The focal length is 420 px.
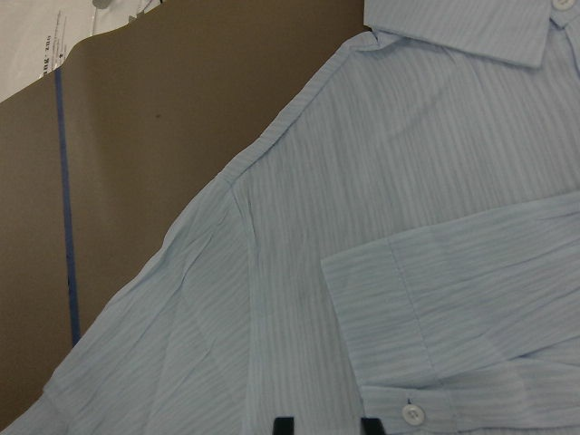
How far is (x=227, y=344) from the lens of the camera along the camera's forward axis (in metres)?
0.305

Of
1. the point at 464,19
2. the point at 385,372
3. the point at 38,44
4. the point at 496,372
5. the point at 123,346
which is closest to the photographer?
the point at 496,372

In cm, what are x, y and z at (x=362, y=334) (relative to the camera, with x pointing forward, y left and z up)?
(26.8, -4.5, -7.6)

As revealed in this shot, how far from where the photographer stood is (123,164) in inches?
15.09

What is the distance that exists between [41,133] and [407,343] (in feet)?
1.368

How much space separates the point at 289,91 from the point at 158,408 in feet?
0.864

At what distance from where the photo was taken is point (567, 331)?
0.735 ft

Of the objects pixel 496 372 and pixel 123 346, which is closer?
pixel 496 372

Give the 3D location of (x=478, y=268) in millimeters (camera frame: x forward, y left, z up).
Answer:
(247, -111, -31)

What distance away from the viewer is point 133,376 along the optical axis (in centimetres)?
33.3

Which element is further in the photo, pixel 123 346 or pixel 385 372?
pixel 123 346

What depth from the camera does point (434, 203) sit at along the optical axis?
0.874 feet

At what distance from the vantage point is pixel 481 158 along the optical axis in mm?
260

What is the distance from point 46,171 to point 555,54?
0.448 metres

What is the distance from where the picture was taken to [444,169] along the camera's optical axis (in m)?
0.268

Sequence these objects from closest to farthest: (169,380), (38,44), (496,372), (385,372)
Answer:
(496,372) → (385,372) → (169,380) → (38,44)

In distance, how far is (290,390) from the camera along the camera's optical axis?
280 mm

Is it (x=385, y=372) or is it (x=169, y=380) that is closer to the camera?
(x=385, y=372)

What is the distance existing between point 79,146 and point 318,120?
0.251m

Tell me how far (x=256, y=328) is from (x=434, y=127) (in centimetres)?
18.4

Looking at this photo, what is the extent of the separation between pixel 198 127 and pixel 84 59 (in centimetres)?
17.7

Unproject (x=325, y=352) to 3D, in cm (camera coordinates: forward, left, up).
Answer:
(27.6, -2.3, -8.9)

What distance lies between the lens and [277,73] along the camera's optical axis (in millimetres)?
334
